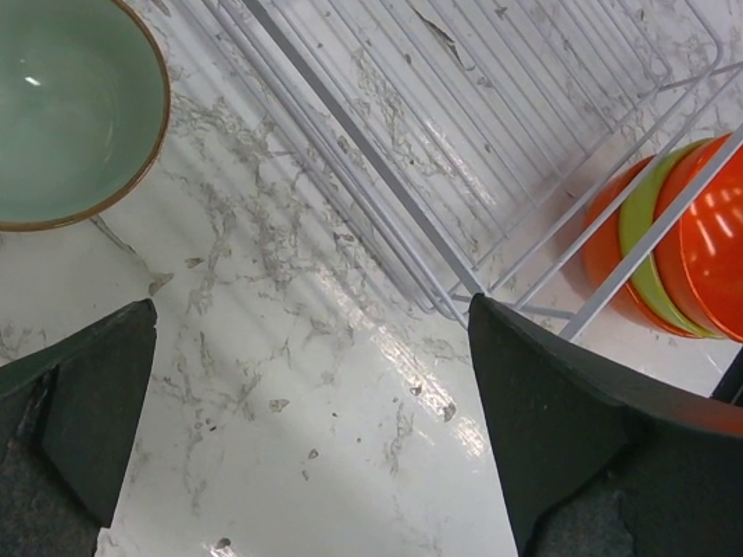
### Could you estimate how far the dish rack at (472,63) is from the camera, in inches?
14.4 in

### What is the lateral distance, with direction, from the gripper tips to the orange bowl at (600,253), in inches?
6.7 in right

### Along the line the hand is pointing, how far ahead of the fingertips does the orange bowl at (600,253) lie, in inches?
4.7 in

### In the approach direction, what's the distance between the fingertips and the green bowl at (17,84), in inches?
6.6 in

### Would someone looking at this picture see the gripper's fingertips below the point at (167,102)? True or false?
True

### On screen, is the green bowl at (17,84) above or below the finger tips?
Above

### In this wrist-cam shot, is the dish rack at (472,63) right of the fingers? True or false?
True

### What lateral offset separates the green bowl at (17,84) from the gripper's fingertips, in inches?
6.2 in left

